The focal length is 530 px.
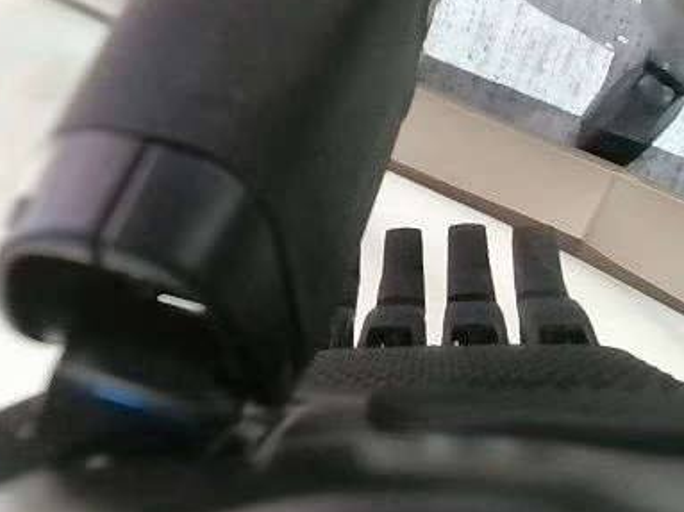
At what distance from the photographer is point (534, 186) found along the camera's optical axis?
0.413 m

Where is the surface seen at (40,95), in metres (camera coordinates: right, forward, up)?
(-0.247, 0.458, 0.134)

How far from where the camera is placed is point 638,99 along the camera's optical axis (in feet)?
1.787

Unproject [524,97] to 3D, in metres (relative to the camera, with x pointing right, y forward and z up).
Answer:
(0.222, 0.629, 0.194)

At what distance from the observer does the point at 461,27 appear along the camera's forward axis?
646 millimetres

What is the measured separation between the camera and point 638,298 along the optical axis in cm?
36.2

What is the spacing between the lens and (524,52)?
619 millimetres

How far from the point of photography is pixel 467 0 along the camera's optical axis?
63.9cm

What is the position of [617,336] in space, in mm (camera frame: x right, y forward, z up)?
(176, 338, -51)

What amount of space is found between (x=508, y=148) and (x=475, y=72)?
25.7 centimetres

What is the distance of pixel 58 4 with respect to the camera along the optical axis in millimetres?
492

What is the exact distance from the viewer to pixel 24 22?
475 millimetres

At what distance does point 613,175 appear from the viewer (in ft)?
1.272
